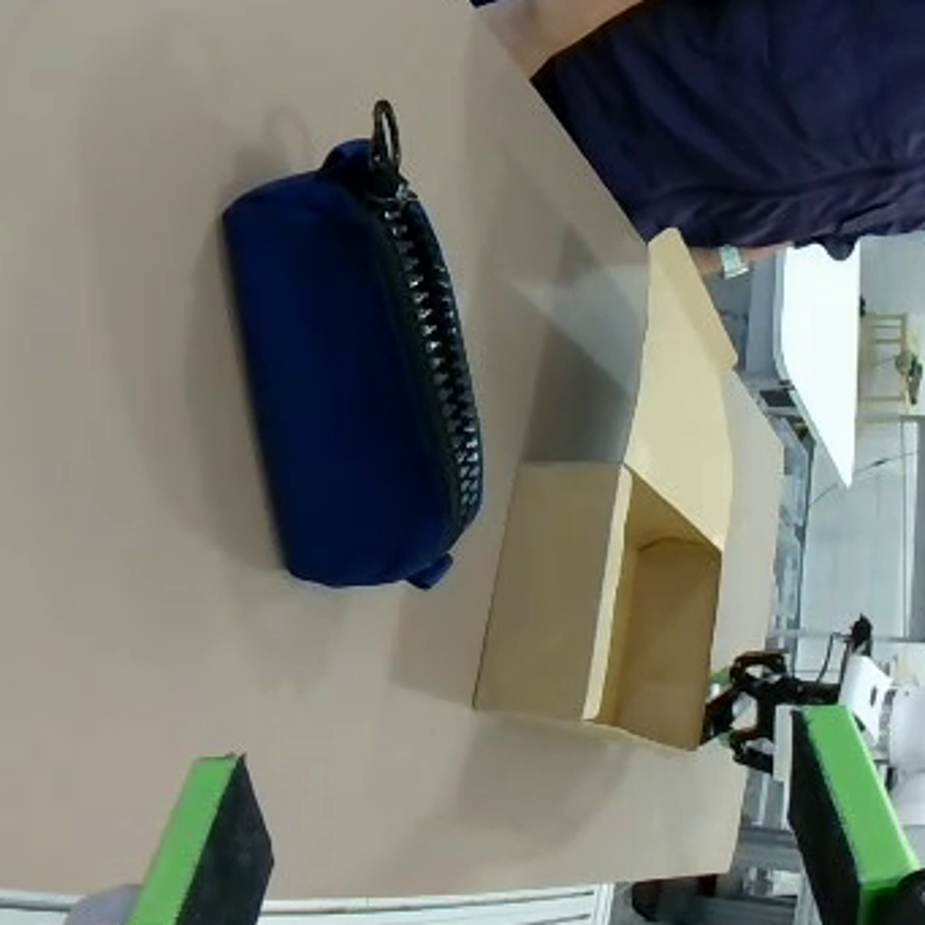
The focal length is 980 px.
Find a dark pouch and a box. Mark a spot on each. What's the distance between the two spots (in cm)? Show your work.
Dark pouch: at (348, 313), depth ~ 45.1 cm
Box: at (611, 549), depth ~ 66.0 cm
Difference across the image ~ 19.2 cm
Depth difference = 66.0 - 45.1 = 20.9 cm
Total distance = sqrt(difference across the image**2 + depth difference**2) = sqrt(19.2**2 + 20.9**2) = 28.4 cm
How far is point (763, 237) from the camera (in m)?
0.935
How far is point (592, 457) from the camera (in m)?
0.823
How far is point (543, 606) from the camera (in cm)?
66.9
